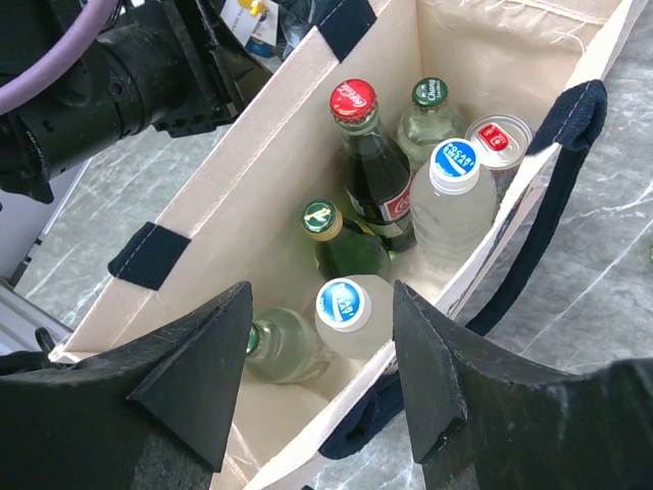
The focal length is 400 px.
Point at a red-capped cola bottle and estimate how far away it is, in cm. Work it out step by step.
Position in the image: (378, 184)
Edges: (347, 171), (407, 159)
Size in pixels = sqrt((407 - 347)^2 + (171 - 159)^2) = 61 px
Real size ≈ 4.7 cm
Depth = focal length * real size / size in pixels = 400 * 4.7 / 61 = 30.8 cm
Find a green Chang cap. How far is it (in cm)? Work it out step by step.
Position in the image: (430, 92)
Edges: (413, 92), (447, 92)
Size in pixels = 447 - 413 = 34 px
Real size ≈ 2.6 cm
Depth = focal length * real size / size in pixels = 400 * 2.6 / 34 = 30.6 cm
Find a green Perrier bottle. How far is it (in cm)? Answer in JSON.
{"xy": [348, 247], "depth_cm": 32.1}
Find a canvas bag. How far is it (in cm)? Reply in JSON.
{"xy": [506, 56], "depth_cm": 28.1}
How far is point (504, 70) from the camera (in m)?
0.296
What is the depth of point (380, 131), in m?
0.260
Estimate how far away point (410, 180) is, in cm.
32.1
